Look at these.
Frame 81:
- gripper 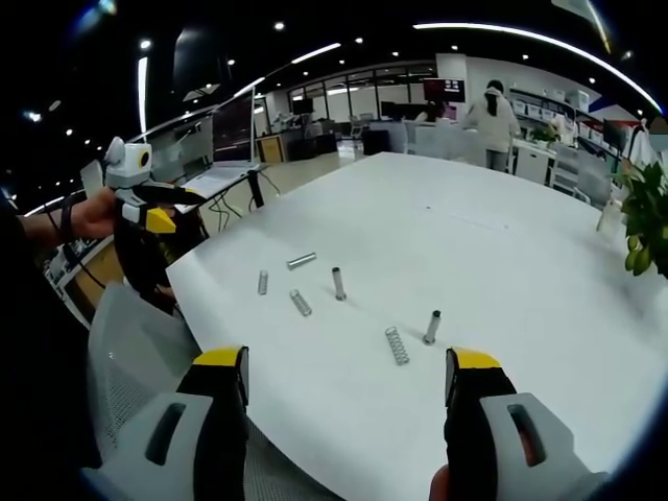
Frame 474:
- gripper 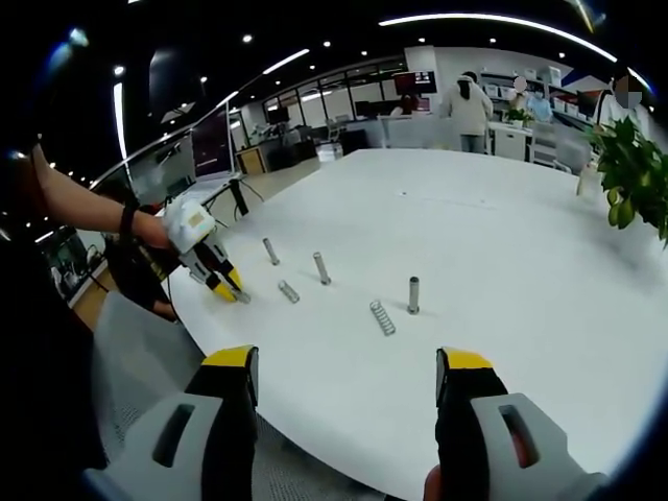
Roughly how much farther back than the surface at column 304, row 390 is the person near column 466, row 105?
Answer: 1444 millimeters.
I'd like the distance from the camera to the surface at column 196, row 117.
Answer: 4208 millimeters.
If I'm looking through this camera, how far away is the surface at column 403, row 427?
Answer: 165 millimeters.
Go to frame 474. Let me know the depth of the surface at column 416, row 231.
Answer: 426 millimeters.
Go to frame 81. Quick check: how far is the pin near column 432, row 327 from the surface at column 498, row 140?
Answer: 2469 millimeters.
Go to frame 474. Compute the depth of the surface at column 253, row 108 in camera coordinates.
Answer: 4914 millimeters.
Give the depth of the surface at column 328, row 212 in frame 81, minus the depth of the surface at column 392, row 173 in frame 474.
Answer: -142 millimeters.
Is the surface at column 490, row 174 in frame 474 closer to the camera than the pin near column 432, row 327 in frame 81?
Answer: No.
